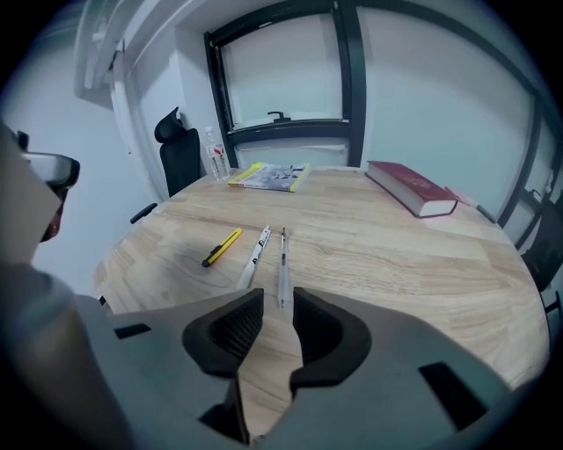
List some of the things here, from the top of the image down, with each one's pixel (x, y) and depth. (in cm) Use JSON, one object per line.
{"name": "clear plastic bottle", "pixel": [215, 148], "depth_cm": 46.7}
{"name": "black office chair", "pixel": [179, 150], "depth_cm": 67.9}
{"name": "yellow magazine", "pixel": [259, 175], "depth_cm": 48.0}
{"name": "yellow utility knife", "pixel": [221, 248], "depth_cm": 22.4}
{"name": "white pen", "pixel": [283, 274], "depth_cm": 18.2}
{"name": "white pen", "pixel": [244, 282], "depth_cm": 17.7}

